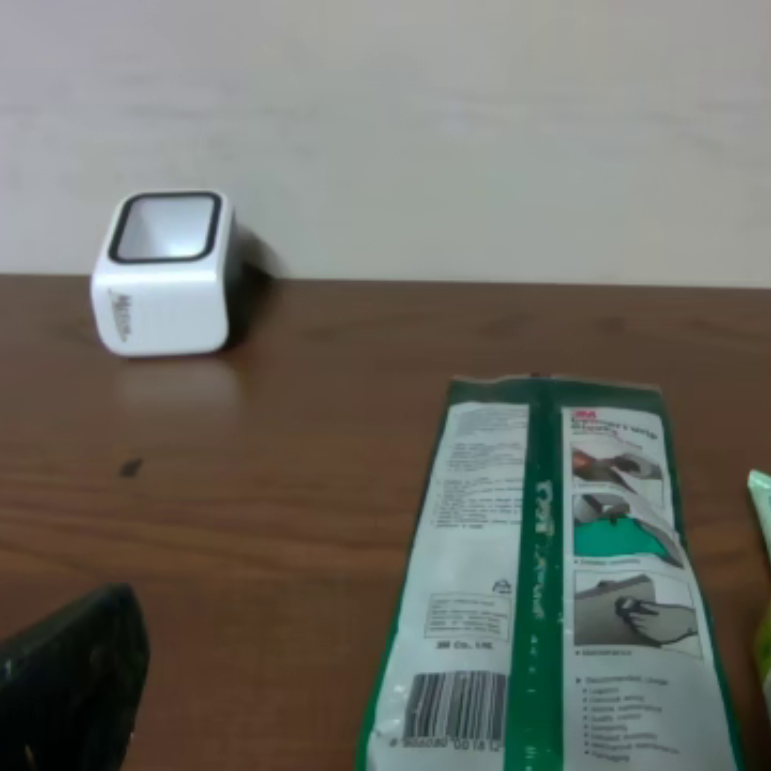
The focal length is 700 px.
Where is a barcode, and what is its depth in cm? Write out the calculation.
Position in the image: (457, 703)
Endpoints: (408, 703), (504, 706)
Size in pixels = sqrt((504 - 408)^2 + (706 - 703)^2) = 96 px
Real size: about 3.5 cm
Distance from the camera = focal length * real size / size in pixels = 700 * 3.5 / 96 = 25.5 cm
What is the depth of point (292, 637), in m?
0.295
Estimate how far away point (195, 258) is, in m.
0.488
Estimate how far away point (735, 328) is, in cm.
55.4
